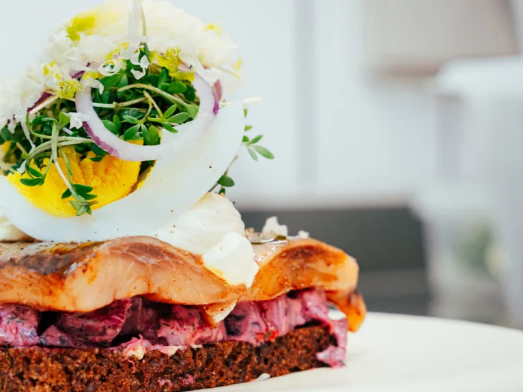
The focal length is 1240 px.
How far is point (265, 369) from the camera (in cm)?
32.6
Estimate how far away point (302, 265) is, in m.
0.333
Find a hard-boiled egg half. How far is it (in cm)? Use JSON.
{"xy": [119, 186], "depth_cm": 30.1}
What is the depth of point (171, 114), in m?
0.303
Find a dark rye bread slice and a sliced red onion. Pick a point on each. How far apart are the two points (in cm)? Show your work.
Dark rye bread slice: at (93, 367), depth ≈ 29.4 cm
Sliced red onion: at (150, 150), depth ≈ 29.8 cm
Offset across the image ≈ 5.3 cm
Depth offset = 29.8 - 29.4 = 0.4 cm
Total distance = sqrt(offset across the image^2 + depth offset^2) = sqrt(5.3^2 + 0.4^2) = 5.3 cm
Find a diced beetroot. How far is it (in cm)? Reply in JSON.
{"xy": [96, 324], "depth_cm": 29.4}
